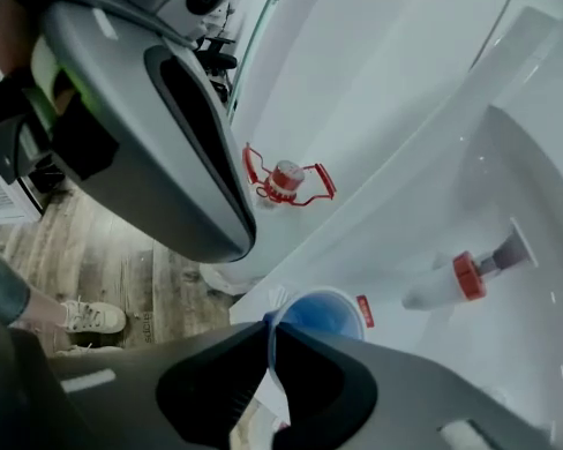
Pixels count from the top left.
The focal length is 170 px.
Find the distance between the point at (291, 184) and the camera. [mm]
approximately 332mm
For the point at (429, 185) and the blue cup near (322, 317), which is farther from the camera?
the blue cup near (322, 317)
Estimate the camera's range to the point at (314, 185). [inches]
approximately 14.8in
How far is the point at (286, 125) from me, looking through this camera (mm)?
approximately 512mm
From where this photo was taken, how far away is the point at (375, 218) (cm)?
approximately 13.7cm
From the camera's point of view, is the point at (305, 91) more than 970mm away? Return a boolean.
false
